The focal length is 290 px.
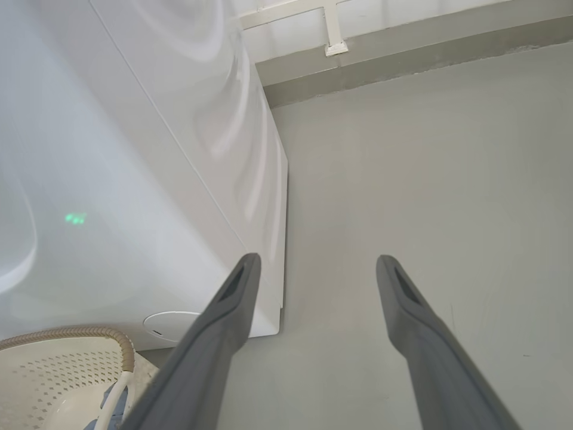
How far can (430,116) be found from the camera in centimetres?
67.9

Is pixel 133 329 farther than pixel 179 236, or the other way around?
pixel 133 329

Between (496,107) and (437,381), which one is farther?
(496,107)

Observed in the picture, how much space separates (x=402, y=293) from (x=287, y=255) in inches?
17.20

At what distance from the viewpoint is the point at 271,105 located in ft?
3.04

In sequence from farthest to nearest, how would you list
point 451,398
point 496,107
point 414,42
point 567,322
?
1. point 414,42
2. point 496,107
3. point 567,322
4. point 451,398

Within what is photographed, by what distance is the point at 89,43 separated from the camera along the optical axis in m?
0.17

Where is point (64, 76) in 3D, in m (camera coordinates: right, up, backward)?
(-0.117, 0.073, -0.161)

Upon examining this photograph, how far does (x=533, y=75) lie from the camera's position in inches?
26.37

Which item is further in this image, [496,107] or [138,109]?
[496,107]

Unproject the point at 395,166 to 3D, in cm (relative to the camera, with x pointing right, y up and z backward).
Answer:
(22.3, 9.8, -59.4)

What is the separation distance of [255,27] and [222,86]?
0.67m

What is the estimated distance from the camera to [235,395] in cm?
39.0

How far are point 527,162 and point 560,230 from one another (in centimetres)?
16.1

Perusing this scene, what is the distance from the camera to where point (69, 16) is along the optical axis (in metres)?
0.16

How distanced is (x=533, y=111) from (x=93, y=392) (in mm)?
953

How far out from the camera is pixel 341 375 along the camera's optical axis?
1.197 feet

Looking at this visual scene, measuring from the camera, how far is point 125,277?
0.990 ft

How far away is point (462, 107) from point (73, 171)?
0.75m

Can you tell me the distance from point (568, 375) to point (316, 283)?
0.32 meters

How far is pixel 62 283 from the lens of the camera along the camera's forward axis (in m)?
0.31

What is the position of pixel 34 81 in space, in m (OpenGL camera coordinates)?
(-0.134, 0.071, -0.162)

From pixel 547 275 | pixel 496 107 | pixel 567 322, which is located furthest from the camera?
pixel 496 107
